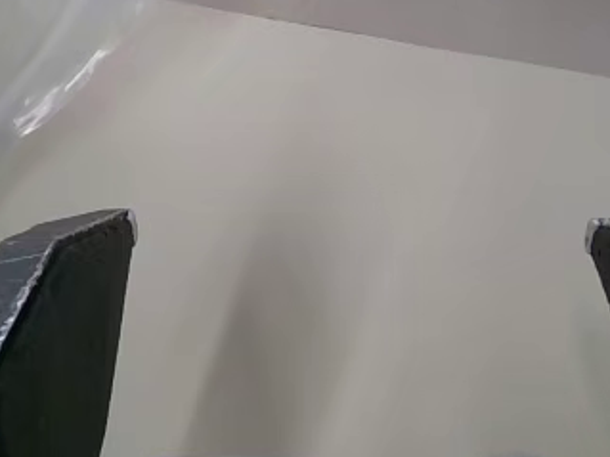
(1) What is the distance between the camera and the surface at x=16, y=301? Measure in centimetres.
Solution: Looks like 7 cm.
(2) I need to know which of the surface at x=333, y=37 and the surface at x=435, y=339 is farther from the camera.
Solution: The surface at x=333, y=37 is farther.
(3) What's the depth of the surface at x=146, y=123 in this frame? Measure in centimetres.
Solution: 15 cm or so.
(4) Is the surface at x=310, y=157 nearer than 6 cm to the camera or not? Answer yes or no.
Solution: No
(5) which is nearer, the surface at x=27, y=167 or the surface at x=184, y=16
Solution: It's the surface at x=27, y=167.
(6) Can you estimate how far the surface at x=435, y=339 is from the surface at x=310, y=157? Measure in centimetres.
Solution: Close to 4 cm.
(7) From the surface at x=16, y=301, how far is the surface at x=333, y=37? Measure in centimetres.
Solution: Looks like 12 cm.
